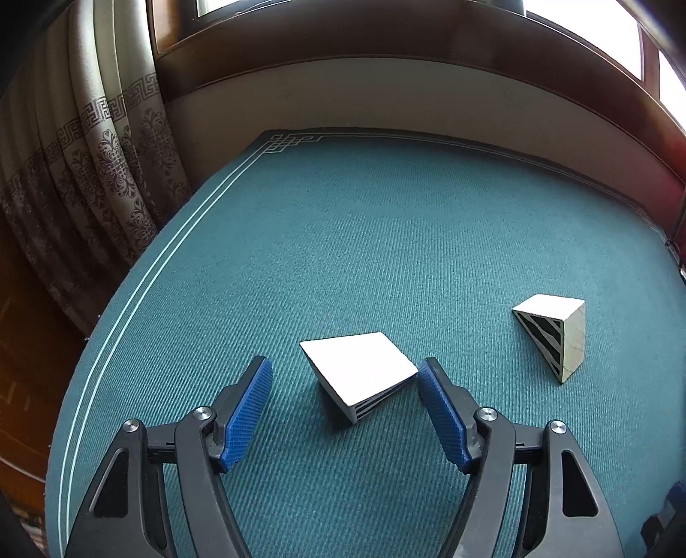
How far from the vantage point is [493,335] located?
0.435 ft

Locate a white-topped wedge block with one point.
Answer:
(358, 369)

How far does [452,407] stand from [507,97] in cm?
40.9

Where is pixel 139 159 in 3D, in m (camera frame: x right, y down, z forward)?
(-0.393, -0.254, 0.350)

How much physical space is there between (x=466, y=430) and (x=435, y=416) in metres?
0.023

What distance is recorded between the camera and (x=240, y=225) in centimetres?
21.0

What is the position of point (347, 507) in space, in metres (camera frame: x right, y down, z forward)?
(0.002, 0.093, 0.086)

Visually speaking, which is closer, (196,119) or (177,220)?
(177,220)

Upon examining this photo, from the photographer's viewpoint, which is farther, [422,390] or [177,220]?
[177,220]

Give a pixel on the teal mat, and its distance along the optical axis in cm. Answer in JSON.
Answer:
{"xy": [386, 223], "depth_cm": 19.7}

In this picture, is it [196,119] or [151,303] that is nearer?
[151,303]

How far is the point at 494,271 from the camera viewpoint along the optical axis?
162mm

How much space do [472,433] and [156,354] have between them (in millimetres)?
175

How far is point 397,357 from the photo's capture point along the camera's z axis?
0.121 meters

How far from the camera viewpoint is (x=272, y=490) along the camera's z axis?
0.297 feet

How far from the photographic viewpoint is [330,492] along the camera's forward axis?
90 millimetres

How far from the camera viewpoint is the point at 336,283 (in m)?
0.164

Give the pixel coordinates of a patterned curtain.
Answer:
[85, 172]

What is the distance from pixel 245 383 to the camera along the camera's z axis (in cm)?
9.3

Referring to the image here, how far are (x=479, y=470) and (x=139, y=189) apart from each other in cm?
59.3
